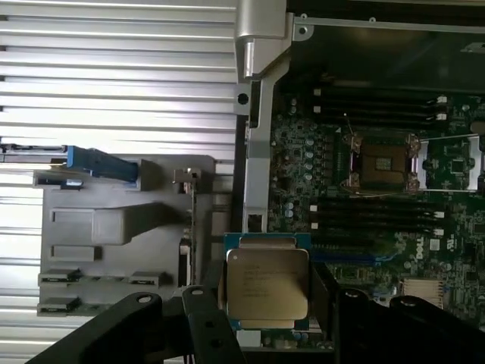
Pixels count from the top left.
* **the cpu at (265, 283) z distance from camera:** 5.3 inches.
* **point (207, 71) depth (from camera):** 15.2 inches.
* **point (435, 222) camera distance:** 14.0 inches.
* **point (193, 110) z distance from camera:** 15.2 inches.
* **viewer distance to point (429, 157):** 14.3 inches.
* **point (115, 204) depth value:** 14.8 inches.
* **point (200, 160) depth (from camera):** 15.0 inches.
